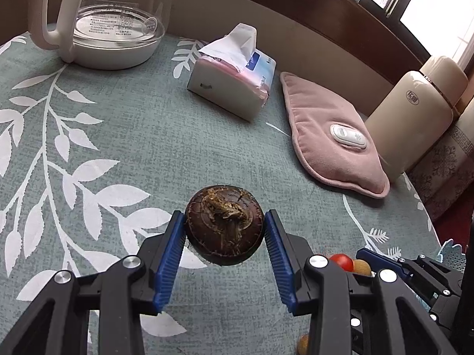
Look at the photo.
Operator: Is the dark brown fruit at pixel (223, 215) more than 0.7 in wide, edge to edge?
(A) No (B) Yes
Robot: B
